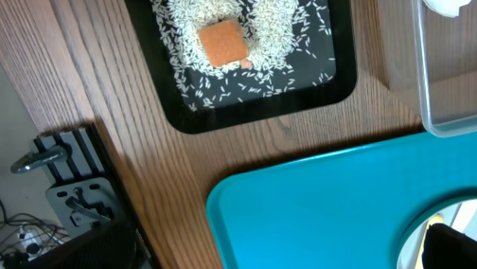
The real width of the orange cube is roughly 37 mm.
The camera sees the orange cube at a depth of 281 mm.
Relative to the camera, the black tray sits at a depth of 325 mm.
